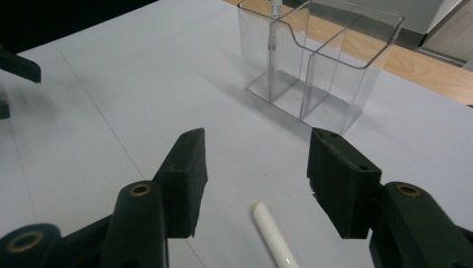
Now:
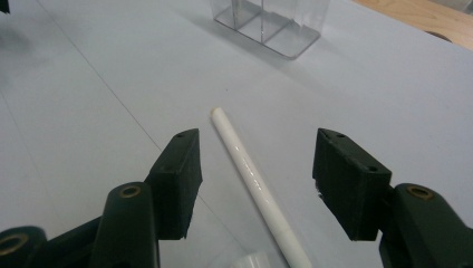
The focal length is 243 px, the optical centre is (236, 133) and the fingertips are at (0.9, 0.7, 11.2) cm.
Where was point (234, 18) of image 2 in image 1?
[270, 89]
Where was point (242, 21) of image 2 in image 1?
[277, 93]
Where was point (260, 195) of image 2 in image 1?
out of view
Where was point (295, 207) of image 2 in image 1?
out of view
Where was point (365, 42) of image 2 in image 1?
[411, 120]
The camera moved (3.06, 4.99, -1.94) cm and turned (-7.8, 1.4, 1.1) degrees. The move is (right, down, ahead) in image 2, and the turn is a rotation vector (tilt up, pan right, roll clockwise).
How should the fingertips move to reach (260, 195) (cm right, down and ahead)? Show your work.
In image 1: out of view, so can't triangulate
Depth ≈ 17.7 cm
Right of the camera = (x - centre x) · depth / focal length = (260 - 236) · 17.7 / 243 = 1.7 cm
Down from the camera = (y - centre y) · depth / focal length = (195 - 133) · 17.7 / 243 = 4.5 cm
Offset = (right, down, depth) - fingertips = (1.7, 4.5, 17.7) - (0.9, 0.7, 11.2) = (0.8, 3.8, 6.5) cm
Would the fingertips close on that exact spot? no
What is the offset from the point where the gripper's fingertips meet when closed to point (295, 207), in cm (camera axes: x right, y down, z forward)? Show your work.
In image 1: out of view, so can't triangulate
Depth ≈ 18.0 cm
Right of the camera = (x - centre x) · depth / focal length = (295 - 236) · 18.0 / 243 = 4.4 cm
Down from the camera = (y - centre y) · depth / focal length = (207 - 133) · 18.0 / 243 = 5.5 cm
Offset = (right, down, depth) - fingertips = (4.4, 5.5, 18.0) - (0.9, 0.7, 11.2) = (3.5, 4.8, 6.8) cm
Would the fingertips close on that exact spot? no
